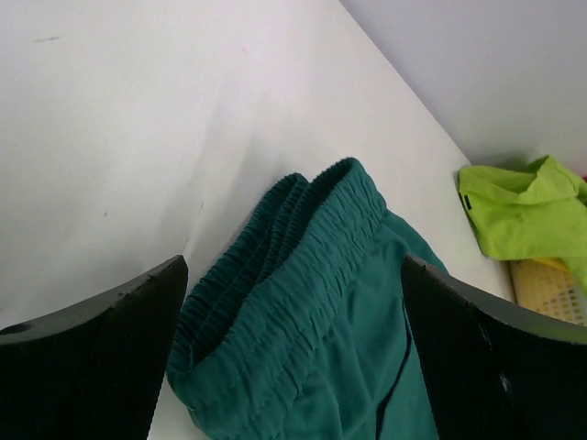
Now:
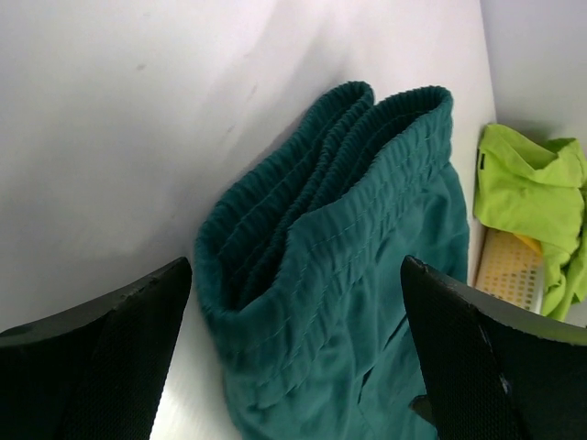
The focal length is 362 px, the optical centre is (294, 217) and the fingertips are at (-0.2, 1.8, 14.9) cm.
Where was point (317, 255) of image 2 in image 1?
[275, 318]
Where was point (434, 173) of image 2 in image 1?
[375, 224]
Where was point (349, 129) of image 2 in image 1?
[292, 211]
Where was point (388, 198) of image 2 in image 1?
[333, 256]
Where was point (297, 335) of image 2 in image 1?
[258, 387]
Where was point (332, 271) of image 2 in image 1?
[296, 330]
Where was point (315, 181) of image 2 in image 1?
[270, 260]
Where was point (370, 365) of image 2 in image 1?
[365, 412]
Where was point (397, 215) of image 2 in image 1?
[352, 268]
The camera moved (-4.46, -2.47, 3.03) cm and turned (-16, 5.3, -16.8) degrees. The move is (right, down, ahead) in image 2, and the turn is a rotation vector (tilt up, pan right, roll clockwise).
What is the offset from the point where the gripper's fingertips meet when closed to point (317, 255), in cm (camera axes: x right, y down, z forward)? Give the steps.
Same point in image 1: (275, 318)
Lens distortion: small
With the camera's turn undone = (275, 318) rotated by (16, -5.3, 16.8) degrees = (229, 202)
Shift in x = 229 − 317 = -88 px
Pixels from centre = 229 − 294 = -65 px
Depth = (focal length × move right − pixels from centre × move ahead) / shift = (362 × (-4.46) − (-65) × 3.03) / (-88) = (-1614.52 − (-196.95)) / (-88) = -1417.57 / (-88) = 16.1 cm
Right of the camera = (x − centre x) × depth / focal length = (317 − 294) × 16.1 / 362 = 1.0 cm
Down from the camera = (y − centre y) × depth / focal length = (255 − 217) × 16.1 / 362 = 1.7 cm
From the fingertips = (right, down, depth) − fingertips = (1.0, 1.7, 16.1) − (-0.2, 1.8, 14.9) = (1.2, -0.1, 1.2) cm
Between the fingers? maybe
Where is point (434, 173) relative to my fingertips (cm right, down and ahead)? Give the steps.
Same point in image 1: (375, 224)
Lens distortion: small
With the camera's turn undone = (375, 224) rotated by (16, -5.3, 16.8) degrees = (352, 142)
Shift in x = 352 − 434 = -82 px
Pixels from centre = 352 − 294 = 58 px
Depth = (focal length × move right − pixels from centre × move ahead) / shift = (362 × (-4.46) − 58 × 3.03) / (-82) = (-1614.52 − 175.74) / (-82) = -1790.26 / (-82) = 21.8 cm
Right of the camera = (x − centre x) × depth / focal length = (434 − 294) × 21.8 / 362 = 8.4 cm
Down from the camera = (y − centre y) × depth / focal length = (173 − 217) × 21.8 / 362 = -2.6 cm
From the fingertips = (right, down, depth) − fingertips = (8.4, -2.6, 21.8) − (-0.2, 1.8, 14.9) = (8.6, -4.4, 6.9) cm
Between the fingers? no
